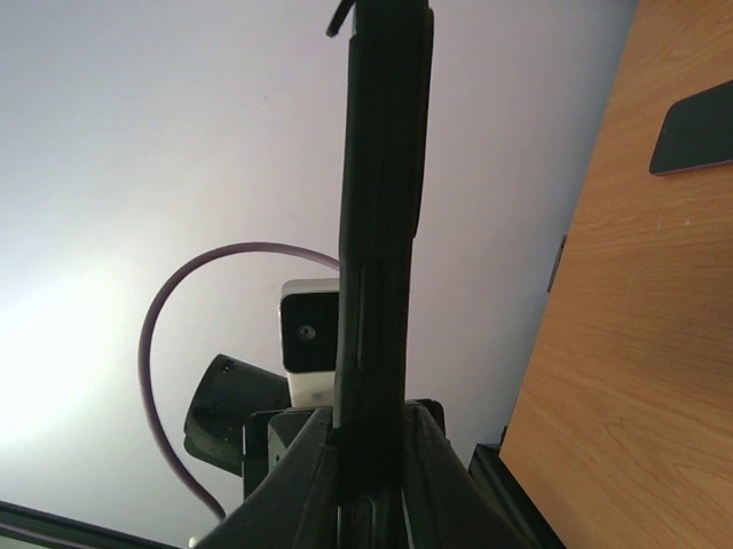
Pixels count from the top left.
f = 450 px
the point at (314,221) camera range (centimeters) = 65
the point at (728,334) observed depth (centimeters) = 30
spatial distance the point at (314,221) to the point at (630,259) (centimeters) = 40
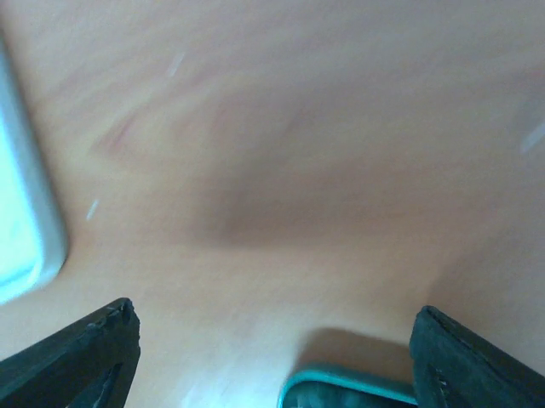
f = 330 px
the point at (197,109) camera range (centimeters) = 12
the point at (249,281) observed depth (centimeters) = 11
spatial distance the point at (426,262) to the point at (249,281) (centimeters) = 6
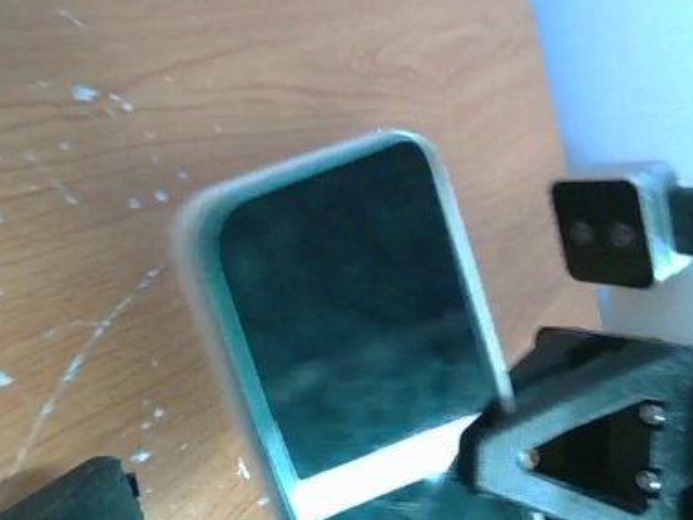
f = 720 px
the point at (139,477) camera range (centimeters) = 25
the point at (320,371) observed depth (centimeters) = 17
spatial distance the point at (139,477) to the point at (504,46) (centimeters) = 44
